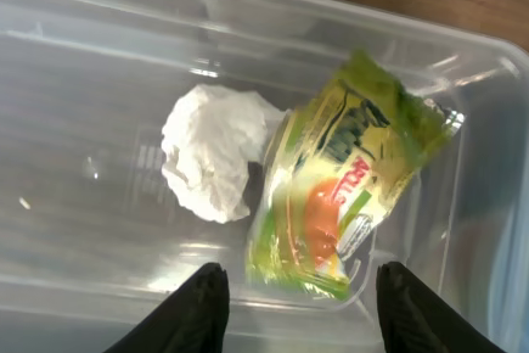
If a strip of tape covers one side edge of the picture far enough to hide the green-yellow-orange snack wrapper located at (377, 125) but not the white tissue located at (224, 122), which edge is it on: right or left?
right
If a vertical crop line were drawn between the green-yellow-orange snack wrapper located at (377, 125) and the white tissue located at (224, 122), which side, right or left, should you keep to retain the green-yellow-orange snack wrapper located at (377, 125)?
right
